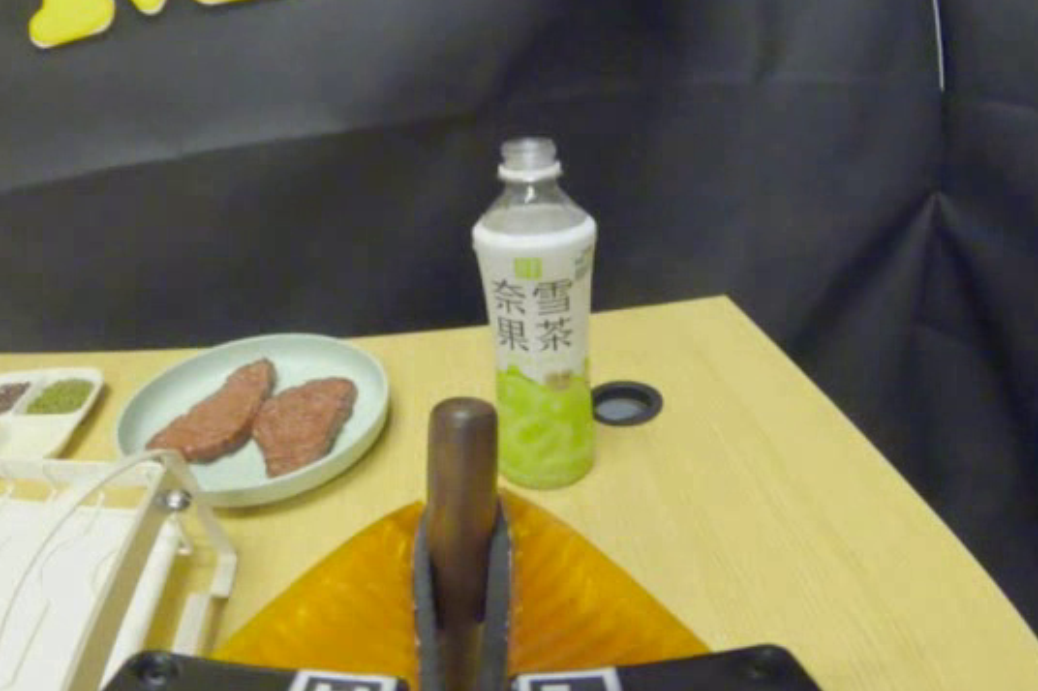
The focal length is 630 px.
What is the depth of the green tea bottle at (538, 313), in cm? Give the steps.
Real size ≈ 4.9 cm
Edge pixels: (487, 313), (589, 313)
Apparent size = 589 − 487 = 102 px
Depth = focal length × real size ÷ apparent size = 630 × 4.9 ÷ 102 = 30.3 cm
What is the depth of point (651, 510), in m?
0.31
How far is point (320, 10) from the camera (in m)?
0.56
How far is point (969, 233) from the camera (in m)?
0.56
